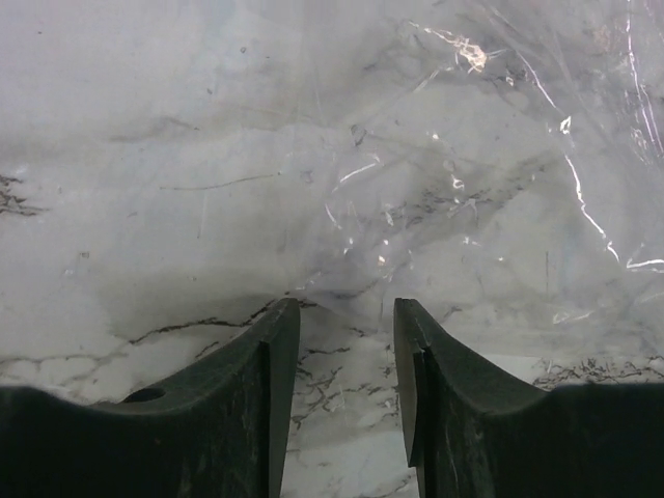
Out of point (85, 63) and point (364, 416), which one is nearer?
point (85, 63)

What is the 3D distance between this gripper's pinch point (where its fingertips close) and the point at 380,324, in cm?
2.9

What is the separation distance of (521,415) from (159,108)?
137mm

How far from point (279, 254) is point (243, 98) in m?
0.053

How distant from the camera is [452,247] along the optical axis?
0.182 metres

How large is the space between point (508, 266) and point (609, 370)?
0.090 meters

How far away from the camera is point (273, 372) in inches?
4.04

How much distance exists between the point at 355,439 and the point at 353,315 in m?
0.048

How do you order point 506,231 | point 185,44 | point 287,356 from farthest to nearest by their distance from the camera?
point 506,231 > point 185,44 > point 287,356

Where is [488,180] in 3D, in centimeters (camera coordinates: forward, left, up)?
(18.6, -6.6, 2.9)

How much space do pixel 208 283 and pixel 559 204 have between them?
0.158 m

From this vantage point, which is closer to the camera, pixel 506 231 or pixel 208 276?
pixel 208 276

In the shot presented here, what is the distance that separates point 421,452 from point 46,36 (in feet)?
0.480

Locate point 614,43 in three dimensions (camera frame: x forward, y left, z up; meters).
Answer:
(0.207, -0.137, 0.100)

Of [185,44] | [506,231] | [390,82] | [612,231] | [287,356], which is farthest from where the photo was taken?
[612,231]

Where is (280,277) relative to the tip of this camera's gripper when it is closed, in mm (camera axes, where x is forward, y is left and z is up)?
(9, 23, 9)

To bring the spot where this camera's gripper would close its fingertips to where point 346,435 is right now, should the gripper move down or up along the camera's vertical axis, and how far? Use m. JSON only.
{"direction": "down", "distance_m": 0.052}

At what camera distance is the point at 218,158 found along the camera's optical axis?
5.87 inches

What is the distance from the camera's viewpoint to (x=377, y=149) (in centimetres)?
16.8

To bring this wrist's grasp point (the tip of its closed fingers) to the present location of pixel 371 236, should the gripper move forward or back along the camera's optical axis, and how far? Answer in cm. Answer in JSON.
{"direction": "forward", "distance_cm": 2.0}

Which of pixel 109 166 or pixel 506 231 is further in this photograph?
pixel 506 231

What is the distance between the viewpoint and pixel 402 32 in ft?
0.552

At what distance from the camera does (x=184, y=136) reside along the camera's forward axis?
5.72 inches

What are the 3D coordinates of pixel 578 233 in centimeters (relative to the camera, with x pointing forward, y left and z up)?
(20.6, -11.8, 0.7)

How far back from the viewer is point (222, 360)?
0.094 meters

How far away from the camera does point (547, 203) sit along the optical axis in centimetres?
19.8

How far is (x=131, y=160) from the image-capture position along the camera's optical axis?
0.141 meters
